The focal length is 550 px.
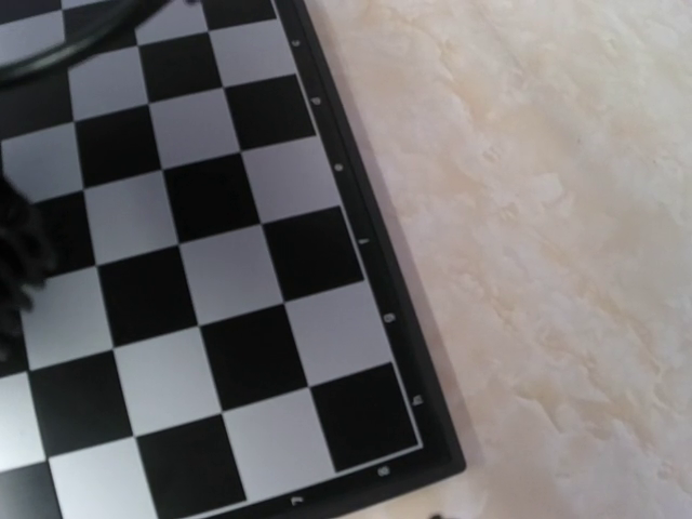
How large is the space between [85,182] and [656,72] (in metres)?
0.30

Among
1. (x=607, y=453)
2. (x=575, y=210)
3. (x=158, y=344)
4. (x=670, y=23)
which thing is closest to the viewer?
(x=158, y=344)

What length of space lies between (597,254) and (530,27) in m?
0.13

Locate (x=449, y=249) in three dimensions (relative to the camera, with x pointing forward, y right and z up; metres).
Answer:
(0.233, 0.046, 0.005)

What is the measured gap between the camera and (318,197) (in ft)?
0.70

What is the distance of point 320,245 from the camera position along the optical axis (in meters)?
0.21

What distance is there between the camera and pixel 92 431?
0.577ft

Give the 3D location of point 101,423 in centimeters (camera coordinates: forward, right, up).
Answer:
(17.7, -8.3, -5.6)

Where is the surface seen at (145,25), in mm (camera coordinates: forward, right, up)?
(227, -87, 104)

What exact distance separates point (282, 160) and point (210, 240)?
4.3cm

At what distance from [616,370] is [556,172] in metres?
0.10

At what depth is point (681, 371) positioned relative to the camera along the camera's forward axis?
0.764 ft

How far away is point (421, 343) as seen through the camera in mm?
203

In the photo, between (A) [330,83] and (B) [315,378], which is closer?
(B) [315,378]

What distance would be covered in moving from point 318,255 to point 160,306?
61 millimetres

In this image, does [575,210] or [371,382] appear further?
[575,210]

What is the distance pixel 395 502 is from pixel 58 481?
12.2 cm

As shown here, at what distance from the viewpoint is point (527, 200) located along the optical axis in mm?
246

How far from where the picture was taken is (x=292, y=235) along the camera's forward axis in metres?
0.21

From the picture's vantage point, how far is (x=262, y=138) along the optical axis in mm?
218

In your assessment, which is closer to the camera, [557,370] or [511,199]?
[557,370]

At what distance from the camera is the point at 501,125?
256mm

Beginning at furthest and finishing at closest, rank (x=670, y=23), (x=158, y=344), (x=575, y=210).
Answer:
(x=670, y=23) → (x=575, y=210) → (x=158, y=344)
